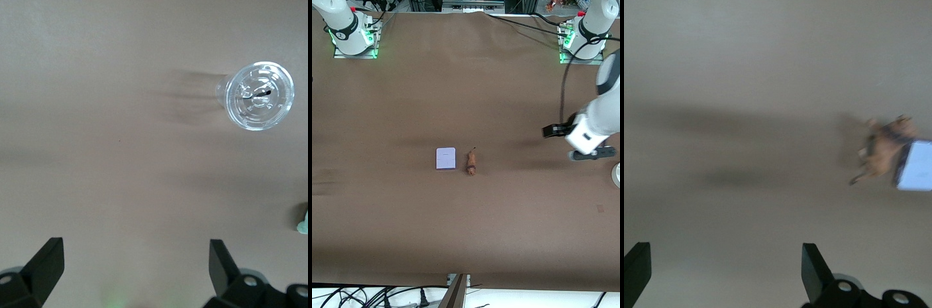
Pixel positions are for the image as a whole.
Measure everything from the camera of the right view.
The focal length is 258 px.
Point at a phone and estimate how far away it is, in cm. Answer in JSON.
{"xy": [922, 166], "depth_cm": 43.1}
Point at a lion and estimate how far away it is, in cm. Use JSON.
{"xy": [884, 150], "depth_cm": 37.1}
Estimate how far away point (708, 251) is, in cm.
43.9
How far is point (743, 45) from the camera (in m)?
0.342
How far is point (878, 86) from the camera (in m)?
0.384
